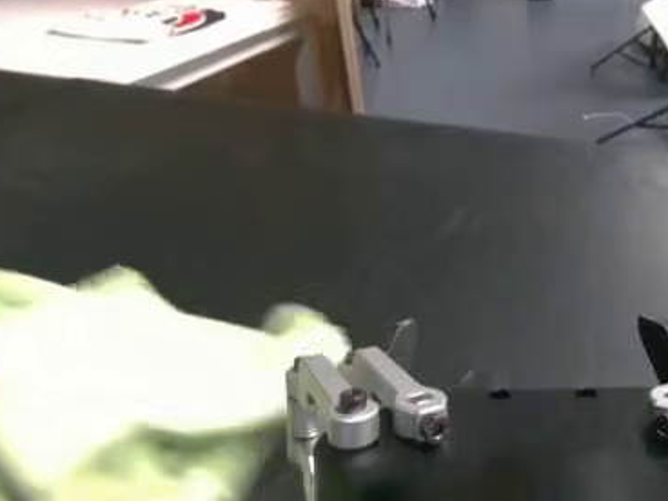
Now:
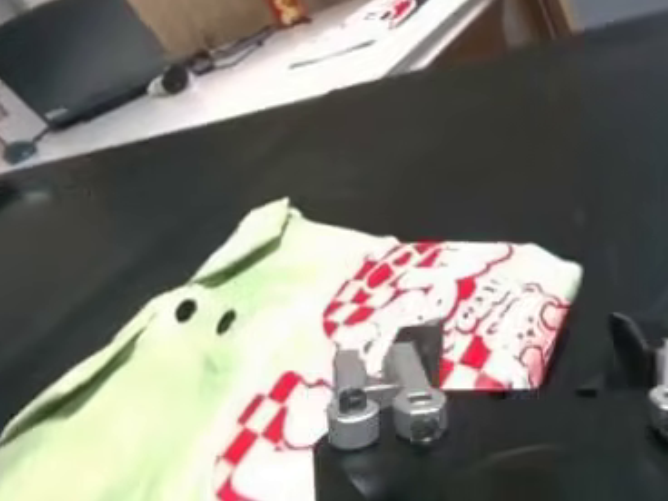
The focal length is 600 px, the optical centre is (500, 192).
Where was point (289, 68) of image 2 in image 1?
[46, 32]
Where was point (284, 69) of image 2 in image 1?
[40, 32]
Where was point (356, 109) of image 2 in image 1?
[87, 107]
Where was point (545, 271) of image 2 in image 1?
[130, 302]
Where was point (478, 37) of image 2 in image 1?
[261, 71]
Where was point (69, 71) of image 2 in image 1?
out of view
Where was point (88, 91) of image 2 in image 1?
out of view
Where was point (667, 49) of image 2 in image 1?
[352, 152]
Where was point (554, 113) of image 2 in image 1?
[243, 175]
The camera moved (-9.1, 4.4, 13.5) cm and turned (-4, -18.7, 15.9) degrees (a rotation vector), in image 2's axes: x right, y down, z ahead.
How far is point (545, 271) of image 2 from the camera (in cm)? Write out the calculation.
Same point in image 1: (130, 302)
Lens distortion: small
With the camera's turn undone = (130, 302) rotated by (4, 18.7, -15.9) degrees = (394, 308)
Disparity in x = 394 − 545 = -151 px
Pixels from centre = 394 − 500 = -106 px
Depth = (focal length × move right − pixels from centre × move ahead) ÷ disparity = (600 × (-9.1) − (-106) × 13.5) ÷ (-151) = (-5460 − (-1431)) ÷ (-151) = -4029 ÷ (-151) = 26.7 cm
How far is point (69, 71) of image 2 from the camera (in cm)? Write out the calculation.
Same point in image 1: out of view, so can't triangulate
Depth by eye ≈ 139.2 cm
